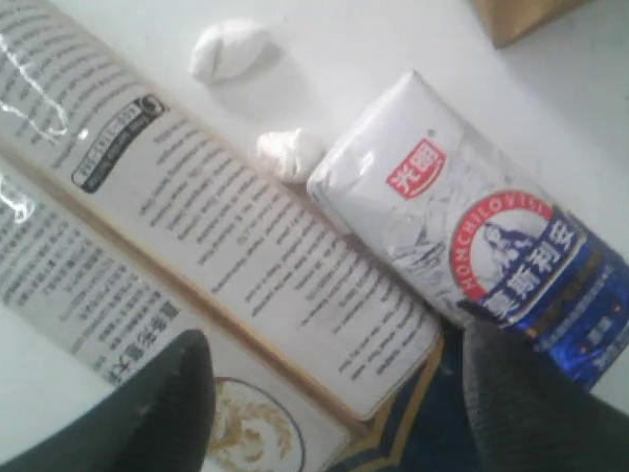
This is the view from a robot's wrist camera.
**Question:** sideways offset the long packet near (445, 208) vs gripper
Answer in centimeters. Digits only. Count left as positive.
**Answer:** -3.1

**Question:** To get the tool pointing straight at the brown pouch near (510, 20), which way do I go and by how much? Answer in centimeters. Digits only. Use signs: + is left and down.
**Answer:** (-6.0, -7.8)

**Question:** Homework: in the wrist camera image, how far above or below the gripper axis is the long packet near (445, 208)? Answer in centimeters. Digits only. Count down as positive.
**Answer:** -3.0

**Question:** What distance is the long packet near (445, 208) from the camera at? Answer in centimeters. Digits only.
**Answer:** 14.1

**Question:** Along the approach axis, how far is the brown pouch near (510, 20) ahead of the jaws? Answer in centimeters. Digits only.
**Answer:** 8.4

